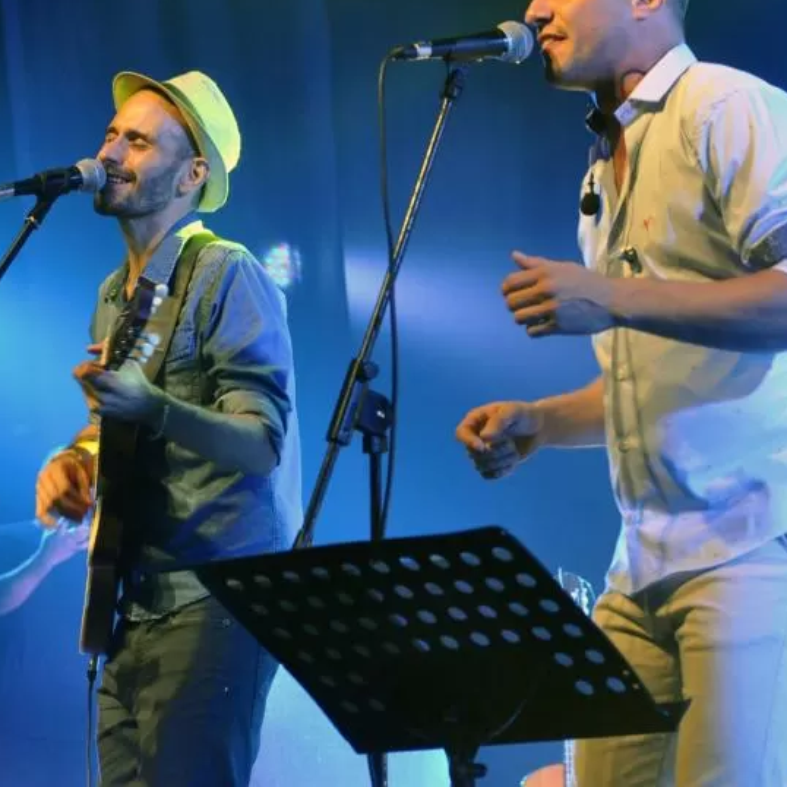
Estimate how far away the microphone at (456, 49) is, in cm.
275.0
